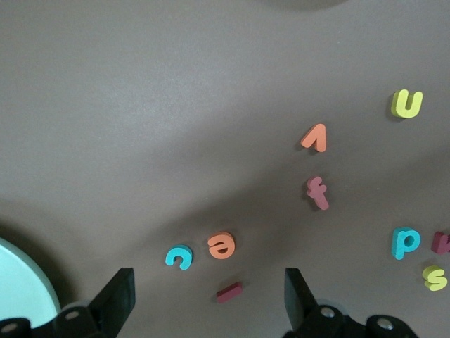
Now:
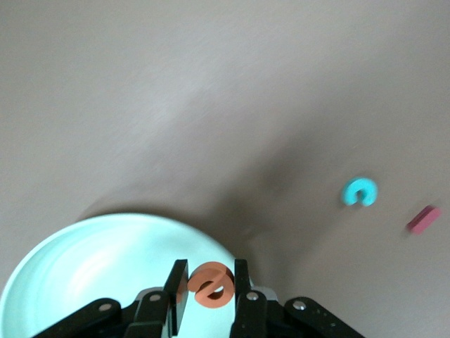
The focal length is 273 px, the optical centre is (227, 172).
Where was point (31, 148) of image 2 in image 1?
out of view
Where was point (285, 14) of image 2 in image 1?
[149, 101]
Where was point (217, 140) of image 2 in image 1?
[70, 184]
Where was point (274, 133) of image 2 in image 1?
[119, 191]
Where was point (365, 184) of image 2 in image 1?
[182, 253]
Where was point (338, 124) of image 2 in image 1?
[175, 200]
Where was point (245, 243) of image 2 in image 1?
[76, 271]
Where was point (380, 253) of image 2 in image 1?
[189, 309]
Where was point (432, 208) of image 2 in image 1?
[239, 285]
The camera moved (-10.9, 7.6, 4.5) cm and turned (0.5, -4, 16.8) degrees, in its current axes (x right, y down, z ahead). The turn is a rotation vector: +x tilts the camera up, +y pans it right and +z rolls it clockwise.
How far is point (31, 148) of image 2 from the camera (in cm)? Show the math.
Match in image 1: out of view, so can't triangulate
Depth by eye ≈ 20.6 cm
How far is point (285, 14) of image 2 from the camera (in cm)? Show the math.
Match in image 1: (149, 101)
Lens distortion: small
Without the rotation = (149, 101) rotated by (-0.5, 4, -16.8) degrees = (153, 127)
Shift in x = 153 − 285 = -132 px
Pixels from centre = 153 − 227 = -74 px
Depth = (focal length × move right − pixels from centre × move ahead) / shift = (273 × (-10.9) − (-74) × 4.5) / (-132) = (-2975.7 − (-333)) / (-132) = -2642.7 / (-132) = 20.0 cm
